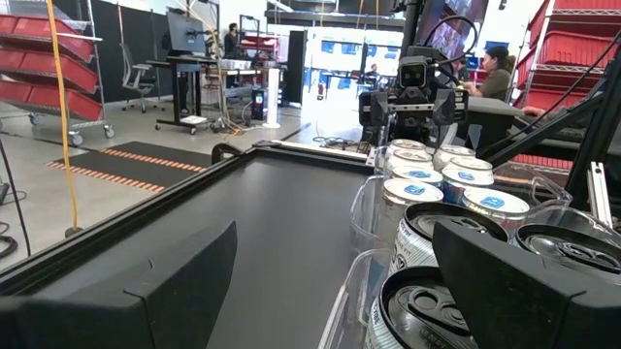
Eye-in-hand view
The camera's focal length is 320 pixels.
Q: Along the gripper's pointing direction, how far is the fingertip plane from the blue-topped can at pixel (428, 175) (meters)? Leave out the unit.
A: 0.201
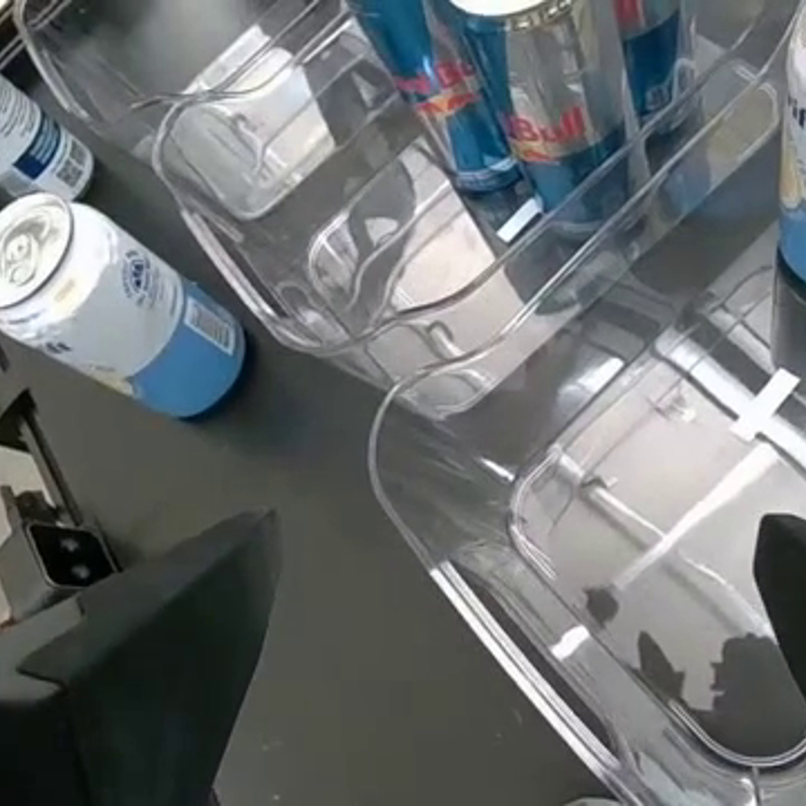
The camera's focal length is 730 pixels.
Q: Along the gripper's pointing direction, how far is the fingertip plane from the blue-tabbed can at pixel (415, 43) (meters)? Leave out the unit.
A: 0.225
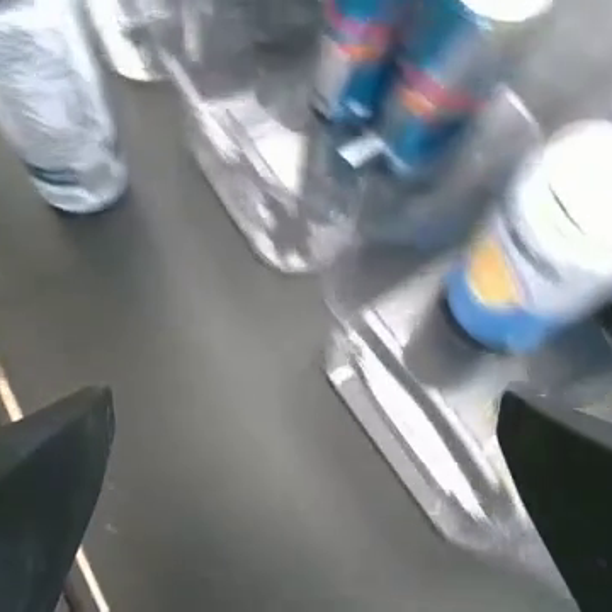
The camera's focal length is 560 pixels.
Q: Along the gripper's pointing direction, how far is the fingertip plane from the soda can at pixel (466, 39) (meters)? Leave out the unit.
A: 0.199
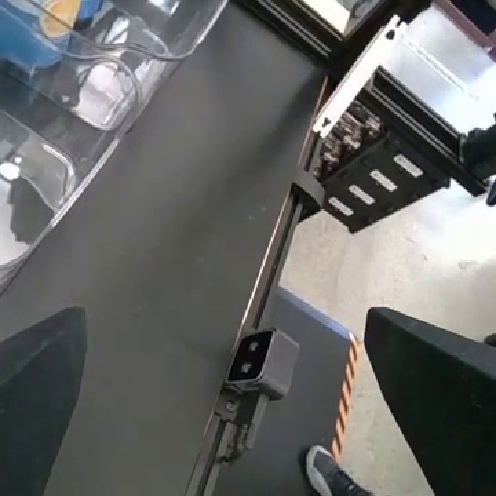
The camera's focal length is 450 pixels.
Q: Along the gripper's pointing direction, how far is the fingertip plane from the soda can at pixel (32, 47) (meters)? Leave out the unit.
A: 0.308
